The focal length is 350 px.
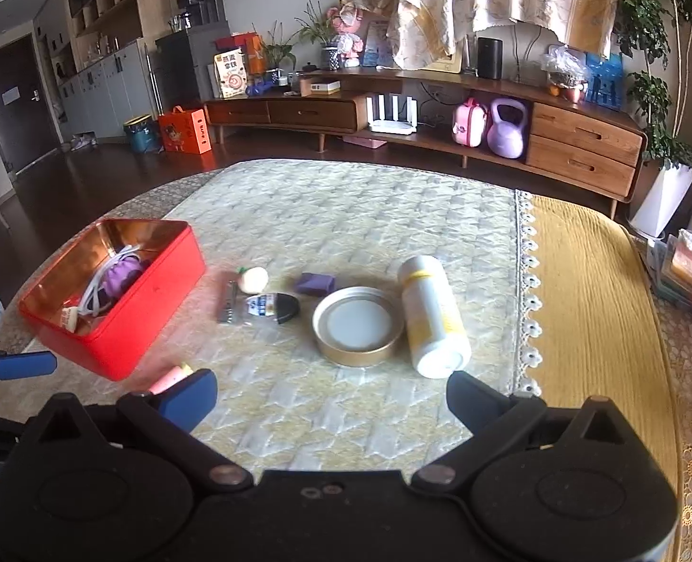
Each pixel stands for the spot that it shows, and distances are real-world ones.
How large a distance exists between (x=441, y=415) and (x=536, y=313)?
0.152 m

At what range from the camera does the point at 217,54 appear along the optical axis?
195.0 cm

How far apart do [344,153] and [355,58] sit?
570 mm

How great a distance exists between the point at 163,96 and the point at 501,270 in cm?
283.6

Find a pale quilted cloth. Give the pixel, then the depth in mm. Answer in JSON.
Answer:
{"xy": [341, 213], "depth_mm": 471}

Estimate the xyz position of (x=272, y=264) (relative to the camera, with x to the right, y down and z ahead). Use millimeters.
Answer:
(-83, -19, 398)

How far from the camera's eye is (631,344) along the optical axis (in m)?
0.270

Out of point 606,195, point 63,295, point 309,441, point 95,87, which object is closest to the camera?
point 309,441

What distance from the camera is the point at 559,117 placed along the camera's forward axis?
3.747 ft

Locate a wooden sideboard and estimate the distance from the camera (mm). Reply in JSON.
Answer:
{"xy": [578, 142], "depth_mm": 1154}

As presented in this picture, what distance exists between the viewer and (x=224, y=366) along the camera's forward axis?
29.3 centimetres

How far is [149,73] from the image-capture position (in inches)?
84.11

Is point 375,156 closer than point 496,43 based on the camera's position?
No

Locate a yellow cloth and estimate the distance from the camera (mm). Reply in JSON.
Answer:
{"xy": [593, 299], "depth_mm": 322}

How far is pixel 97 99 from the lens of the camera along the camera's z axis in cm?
270.1

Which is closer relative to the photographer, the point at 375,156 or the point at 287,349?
the point at 287,349

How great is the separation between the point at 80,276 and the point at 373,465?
0.435m

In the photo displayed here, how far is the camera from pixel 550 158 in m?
1.267

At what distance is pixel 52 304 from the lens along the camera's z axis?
1.114 feet

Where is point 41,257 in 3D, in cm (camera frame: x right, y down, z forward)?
(-172.7, -15.0, 145.6)

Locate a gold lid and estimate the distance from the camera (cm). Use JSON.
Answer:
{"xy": [358, 324], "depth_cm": 29.6}
